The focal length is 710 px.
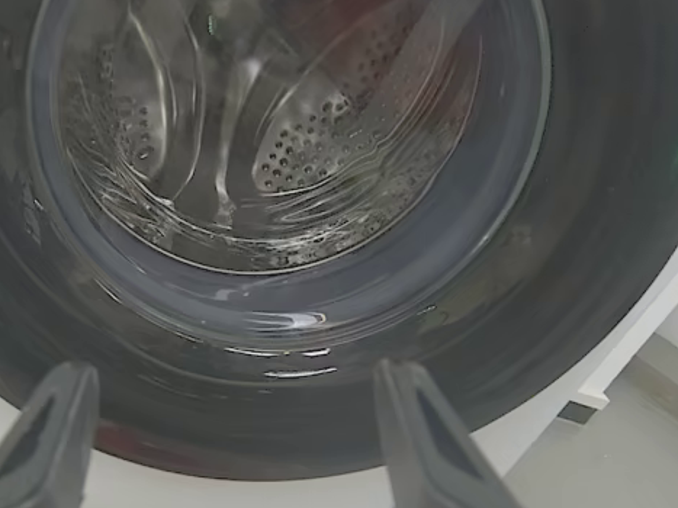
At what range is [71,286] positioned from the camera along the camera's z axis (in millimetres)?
445

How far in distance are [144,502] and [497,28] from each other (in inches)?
16.93

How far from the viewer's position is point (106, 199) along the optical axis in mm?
470

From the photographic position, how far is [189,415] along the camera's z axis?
0.472 metres

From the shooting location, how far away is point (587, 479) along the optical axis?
4.194ft

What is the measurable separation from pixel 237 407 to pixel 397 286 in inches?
5.67

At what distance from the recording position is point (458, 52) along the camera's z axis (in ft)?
1.496

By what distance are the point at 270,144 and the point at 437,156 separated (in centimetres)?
11.4

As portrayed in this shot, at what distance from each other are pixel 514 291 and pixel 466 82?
5.34 inches

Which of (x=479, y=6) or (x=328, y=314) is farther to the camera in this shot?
(x=328, y=314)

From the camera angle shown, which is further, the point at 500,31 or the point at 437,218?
the point at 437,218

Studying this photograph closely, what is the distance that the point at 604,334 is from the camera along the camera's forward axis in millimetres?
489

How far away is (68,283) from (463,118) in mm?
277

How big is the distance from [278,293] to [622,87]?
0.834ft

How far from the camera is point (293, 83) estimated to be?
461mm

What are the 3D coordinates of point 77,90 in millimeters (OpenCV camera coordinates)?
(-159, -99, 432)

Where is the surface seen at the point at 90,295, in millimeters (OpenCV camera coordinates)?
(-163, 26, 454)

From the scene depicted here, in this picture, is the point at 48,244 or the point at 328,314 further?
the point at 328,314

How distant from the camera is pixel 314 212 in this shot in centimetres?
51.3

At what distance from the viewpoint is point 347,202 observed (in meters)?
0.516

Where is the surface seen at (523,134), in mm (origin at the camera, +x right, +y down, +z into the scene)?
(112, -73, 472)
